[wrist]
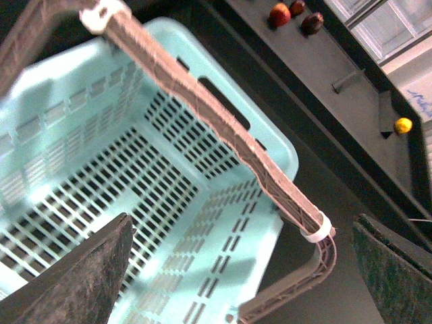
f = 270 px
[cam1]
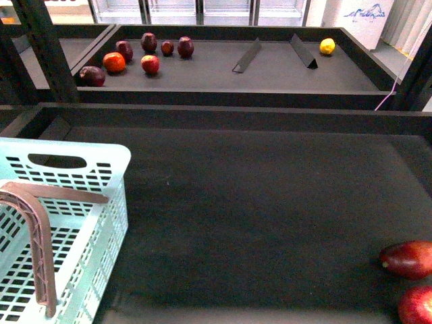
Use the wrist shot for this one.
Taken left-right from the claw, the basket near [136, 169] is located 0.14 m to the left.
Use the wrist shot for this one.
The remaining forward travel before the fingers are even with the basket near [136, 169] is 0.32 m.
